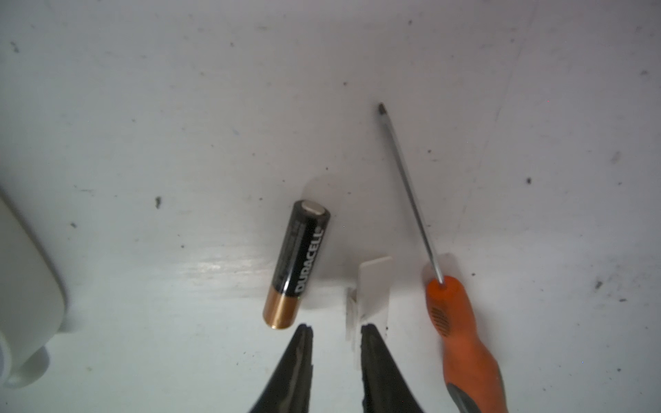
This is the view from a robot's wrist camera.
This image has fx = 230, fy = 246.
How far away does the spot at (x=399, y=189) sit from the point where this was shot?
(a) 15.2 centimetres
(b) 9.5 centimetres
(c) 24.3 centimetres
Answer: b
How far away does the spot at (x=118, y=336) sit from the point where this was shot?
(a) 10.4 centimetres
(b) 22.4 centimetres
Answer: a
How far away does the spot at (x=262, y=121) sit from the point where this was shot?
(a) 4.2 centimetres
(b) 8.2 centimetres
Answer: b
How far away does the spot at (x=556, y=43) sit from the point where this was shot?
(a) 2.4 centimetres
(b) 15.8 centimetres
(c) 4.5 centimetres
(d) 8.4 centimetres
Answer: d
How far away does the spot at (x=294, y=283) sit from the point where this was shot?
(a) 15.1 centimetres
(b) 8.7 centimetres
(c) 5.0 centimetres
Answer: b
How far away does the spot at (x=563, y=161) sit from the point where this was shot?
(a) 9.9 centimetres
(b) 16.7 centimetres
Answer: a
